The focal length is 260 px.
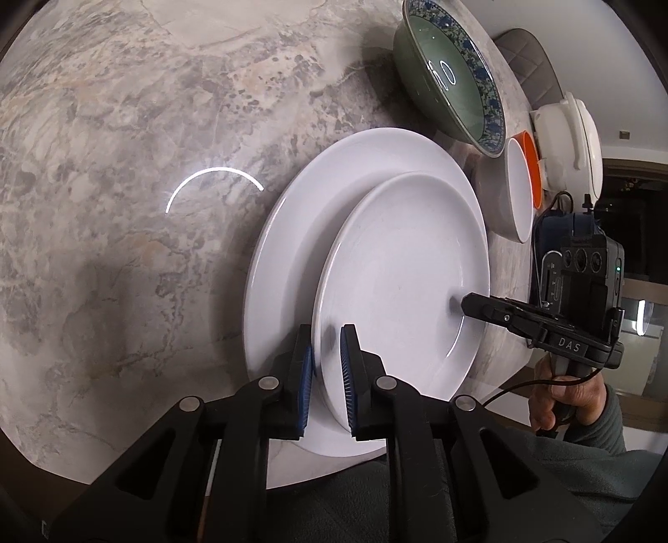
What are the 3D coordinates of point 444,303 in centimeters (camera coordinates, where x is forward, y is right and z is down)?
(18.3, 9.2, 2.5)

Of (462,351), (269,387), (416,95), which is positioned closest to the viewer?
(269,387)

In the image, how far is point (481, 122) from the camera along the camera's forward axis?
188 millimetres

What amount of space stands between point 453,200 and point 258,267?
142mm

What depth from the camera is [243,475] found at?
1.62 inches

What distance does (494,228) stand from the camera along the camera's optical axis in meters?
0.224

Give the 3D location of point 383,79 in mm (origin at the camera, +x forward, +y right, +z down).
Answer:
(158, 45, -150)

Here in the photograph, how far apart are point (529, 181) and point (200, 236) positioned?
1.118 feet

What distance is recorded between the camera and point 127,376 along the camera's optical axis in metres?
0.093

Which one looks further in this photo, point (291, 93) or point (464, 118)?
point (464, 118)

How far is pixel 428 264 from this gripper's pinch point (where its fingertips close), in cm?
9.0

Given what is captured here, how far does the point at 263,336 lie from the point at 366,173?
94mm

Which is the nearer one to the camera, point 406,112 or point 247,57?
point 247,57

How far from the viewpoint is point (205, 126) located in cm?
10.2

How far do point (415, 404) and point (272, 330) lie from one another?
0.066 m

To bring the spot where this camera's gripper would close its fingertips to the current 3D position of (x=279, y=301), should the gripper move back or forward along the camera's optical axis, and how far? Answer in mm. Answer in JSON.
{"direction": "back", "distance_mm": 23}

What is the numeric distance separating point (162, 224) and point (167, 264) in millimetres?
18

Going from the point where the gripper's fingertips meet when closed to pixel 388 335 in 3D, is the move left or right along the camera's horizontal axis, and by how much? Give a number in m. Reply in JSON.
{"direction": "right", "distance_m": 0.039}

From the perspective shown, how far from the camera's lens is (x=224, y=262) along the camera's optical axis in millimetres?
118

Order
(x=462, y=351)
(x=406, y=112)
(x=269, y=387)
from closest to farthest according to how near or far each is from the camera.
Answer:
(x=269, y=387) → (x=406, y=112) → (x=462, y=351)

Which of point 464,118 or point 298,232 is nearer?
point 298,232

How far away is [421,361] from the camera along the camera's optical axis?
0.572ft

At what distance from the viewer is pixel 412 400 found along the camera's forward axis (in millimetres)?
65

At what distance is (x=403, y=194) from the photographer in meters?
0.139

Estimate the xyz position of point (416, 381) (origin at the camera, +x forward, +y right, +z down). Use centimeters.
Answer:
(17.3, 6.9, 8.4)

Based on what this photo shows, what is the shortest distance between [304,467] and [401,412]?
15.9cm

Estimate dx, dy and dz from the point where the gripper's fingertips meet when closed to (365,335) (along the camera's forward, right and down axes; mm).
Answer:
(12, 23, 2)
